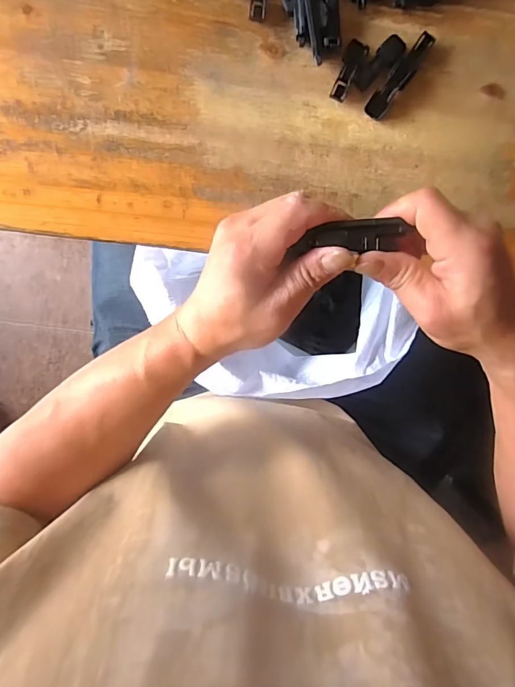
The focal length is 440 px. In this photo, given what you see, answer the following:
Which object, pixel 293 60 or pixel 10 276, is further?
pixel 10 276

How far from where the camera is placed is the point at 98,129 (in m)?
0.35

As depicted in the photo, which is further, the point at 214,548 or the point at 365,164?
the point at 365,164

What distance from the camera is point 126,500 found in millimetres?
303

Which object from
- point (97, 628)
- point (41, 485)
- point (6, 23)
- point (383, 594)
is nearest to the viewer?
point (97, 628)

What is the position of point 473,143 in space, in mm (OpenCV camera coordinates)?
(193, -179, 363)

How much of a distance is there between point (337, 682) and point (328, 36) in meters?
0.42

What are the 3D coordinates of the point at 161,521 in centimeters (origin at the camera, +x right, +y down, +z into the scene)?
(-5.4, 10.2, 27.2)

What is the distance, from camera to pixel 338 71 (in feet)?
1.14

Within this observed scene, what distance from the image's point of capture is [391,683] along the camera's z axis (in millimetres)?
195

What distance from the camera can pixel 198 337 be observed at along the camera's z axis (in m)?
0.28

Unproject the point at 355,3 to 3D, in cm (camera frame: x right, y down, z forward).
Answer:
(8.3, -28.9, 34.2)

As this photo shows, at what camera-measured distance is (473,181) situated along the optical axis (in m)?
0.37

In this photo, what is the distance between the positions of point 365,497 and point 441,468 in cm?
22.8

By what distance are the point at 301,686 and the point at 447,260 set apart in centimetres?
21.5

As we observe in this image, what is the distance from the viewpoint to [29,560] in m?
0.26

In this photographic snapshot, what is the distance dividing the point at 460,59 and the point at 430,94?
42 mm

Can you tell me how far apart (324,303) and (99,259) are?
1.090 ft

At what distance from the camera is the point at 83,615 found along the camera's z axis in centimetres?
22.0

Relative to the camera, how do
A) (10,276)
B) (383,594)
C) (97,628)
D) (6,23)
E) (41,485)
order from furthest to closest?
(10,276) > (6,23) > (41,485) > (383,594) > (97,628)

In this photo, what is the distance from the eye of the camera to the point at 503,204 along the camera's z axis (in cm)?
37.3

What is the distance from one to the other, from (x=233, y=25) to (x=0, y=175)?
22.3 cm

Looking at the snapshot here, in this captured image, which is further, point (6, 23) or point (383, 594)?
point (6, 23)
